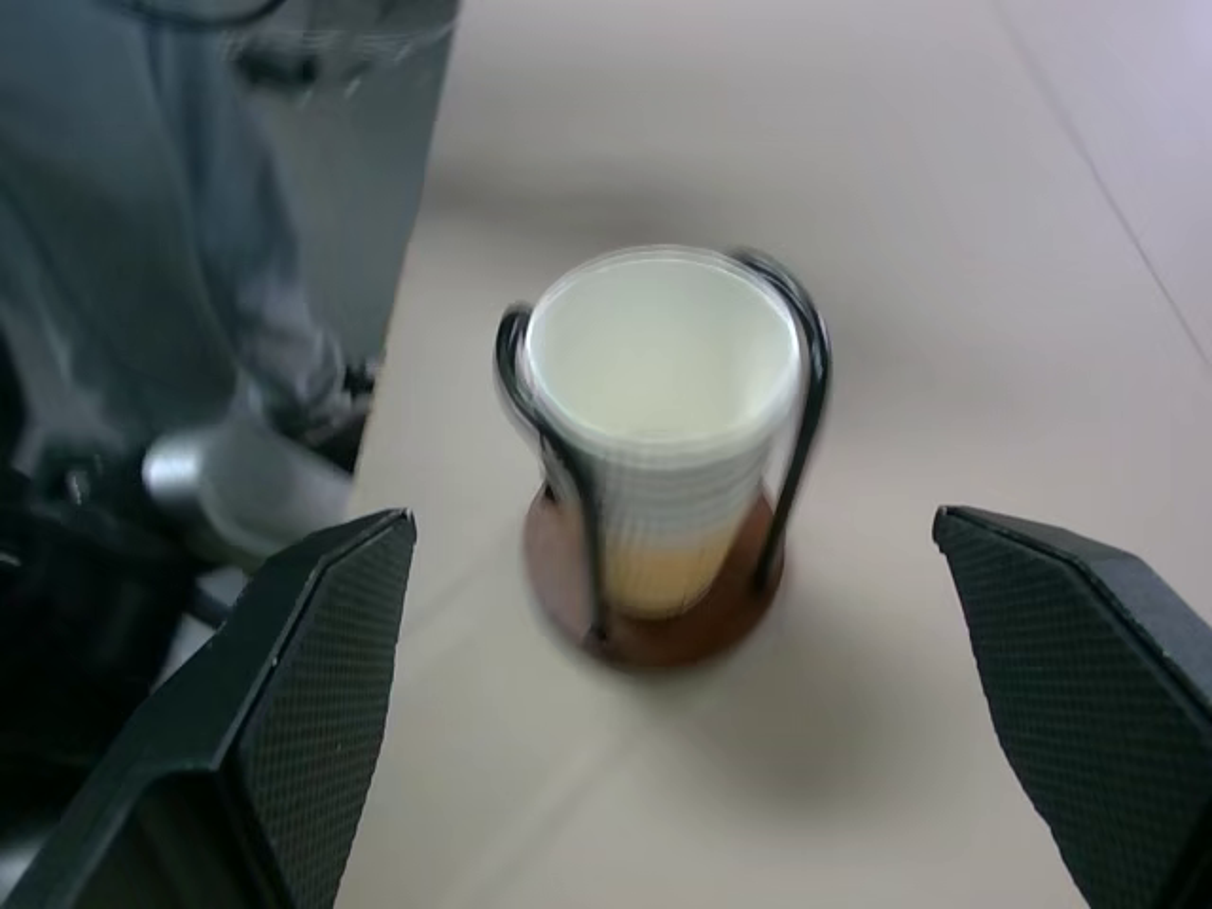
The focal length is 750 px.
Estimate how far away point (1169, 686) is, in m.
0.062
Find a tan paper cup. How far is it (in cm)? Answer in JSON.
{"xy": [663, 351], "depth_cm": 23.3}
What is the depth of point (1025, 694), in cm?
8.3
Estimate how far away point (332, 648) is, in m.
0.074
